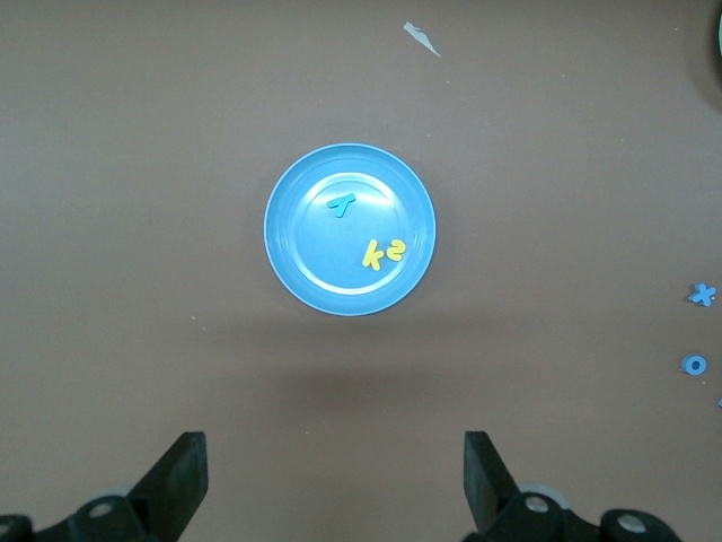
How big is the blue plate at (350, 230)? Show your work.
Real span ≈ 19.8 cm
Opposite edges: (349, 143), (349, 315)
Apparent span = 315 − 143 = 172 px
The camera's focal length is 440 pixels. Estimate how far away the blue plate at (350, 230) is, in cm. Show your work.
Distance = focal length × real span / apparent span = 440 × 19.8 / 172 = 50.7 cm
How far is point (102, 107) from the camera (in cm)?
51.2
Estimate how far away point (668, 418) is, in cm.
55.3
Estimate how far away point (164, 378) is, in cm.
54.8
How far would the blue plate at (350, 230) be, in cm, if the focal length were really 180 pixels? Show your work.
Distance = focal length × real span / apparent span = 180 × 19.8 / 172 = 20.7 cm
